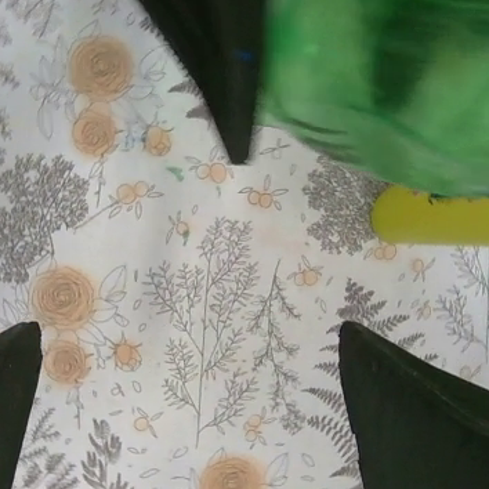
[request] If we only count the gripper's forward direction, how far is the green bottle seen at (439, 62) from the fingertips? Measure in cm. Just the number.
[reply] 2.1
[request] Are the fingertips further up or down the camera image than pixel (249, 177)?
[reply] down
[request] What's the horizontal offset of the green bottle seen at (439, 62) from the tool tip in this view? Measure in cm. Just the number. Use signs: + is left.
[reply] -5.1
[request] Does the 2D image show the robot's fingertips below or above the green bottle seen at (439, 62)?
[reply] below
